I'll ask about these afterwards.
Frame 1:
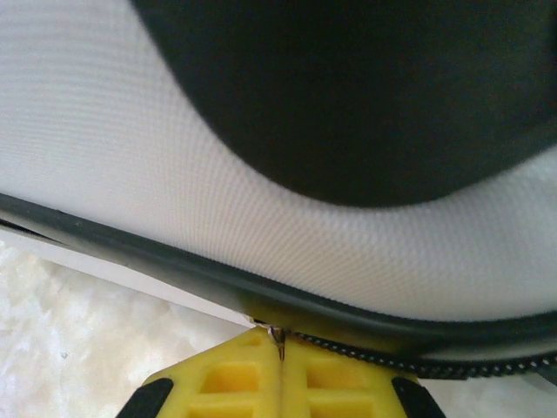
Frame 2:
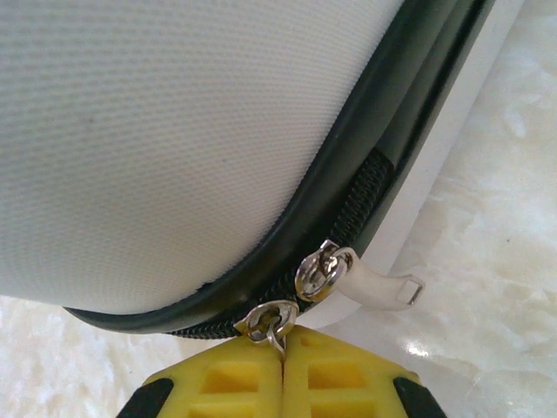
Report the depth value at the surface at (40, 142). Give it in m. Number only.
0.045
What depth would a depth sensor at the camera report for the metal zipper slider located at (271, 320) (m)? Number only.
0.080
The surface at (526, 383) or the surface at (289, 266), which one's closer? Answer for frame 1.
surface at (289, 266)
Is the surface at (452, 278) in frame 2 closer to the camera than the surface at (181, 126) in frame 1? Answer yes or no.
no
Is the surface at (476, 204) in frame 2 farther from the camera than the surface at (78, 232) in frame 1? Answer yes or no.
yes
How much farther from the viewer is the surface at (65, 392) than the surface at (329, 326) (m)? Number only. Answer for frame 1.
0.136
